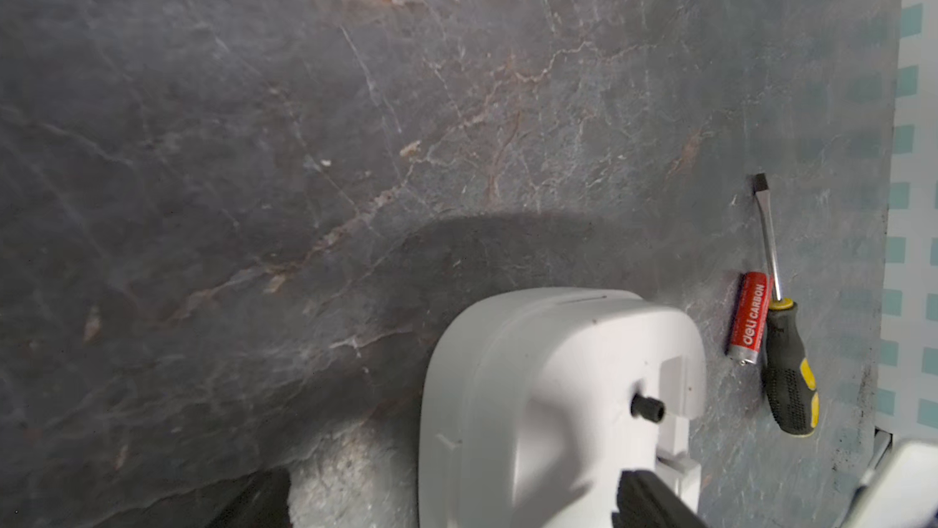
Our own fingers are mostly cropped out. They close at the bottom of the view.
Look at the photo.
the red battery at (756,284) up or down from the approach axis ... Down.
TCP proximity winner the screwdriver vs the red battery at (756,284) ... The red battery.
